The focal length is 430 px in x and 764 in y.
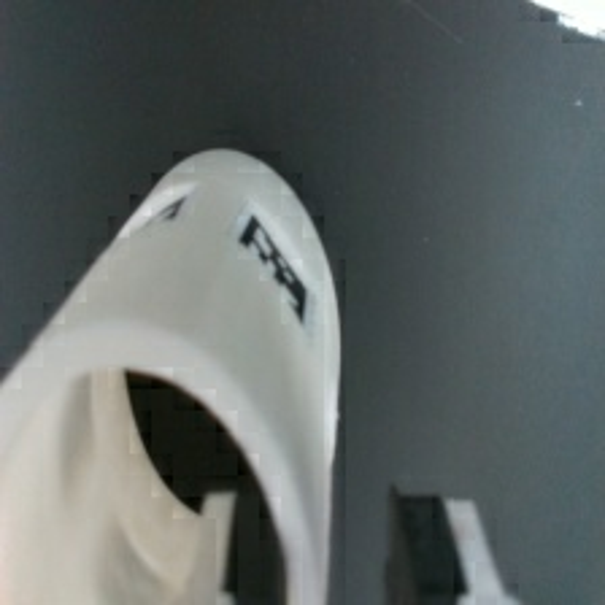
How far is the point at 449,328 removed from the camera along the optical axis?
0.17 m

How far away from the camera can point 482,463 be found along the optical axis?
0.580 ft

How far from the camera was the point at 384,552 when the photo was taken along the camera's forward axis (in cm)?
18.0

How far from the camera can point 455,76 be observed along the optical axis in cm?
16.0

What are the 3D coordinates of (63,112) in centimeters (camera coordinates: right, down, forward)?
(-9.0, -3.9, 15.9)

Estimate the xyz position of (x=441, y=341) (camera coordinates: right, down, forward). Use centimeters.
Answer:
(5.4, 1.0, 17.1)

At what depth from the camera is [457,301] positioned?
16.9cm

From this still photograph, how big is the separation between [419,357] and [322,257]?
0.151ft

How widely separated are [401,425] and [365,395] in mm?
16

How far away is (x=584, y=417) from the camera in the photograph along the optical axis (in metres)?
0.18

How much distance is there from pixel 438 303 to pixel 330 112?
0.06 metres

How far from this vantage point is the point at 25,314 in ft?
0.55

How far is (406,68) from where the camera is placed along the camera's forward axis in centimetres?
16.0

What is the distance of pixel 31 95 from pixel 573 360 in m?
0.22

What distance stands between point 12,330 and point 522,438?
0.674 ft

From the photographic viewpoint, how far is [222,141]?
0.528ft

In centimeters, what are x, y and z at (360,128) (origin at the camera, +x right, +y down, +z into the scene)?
(2.0, -3.6, 16.2)
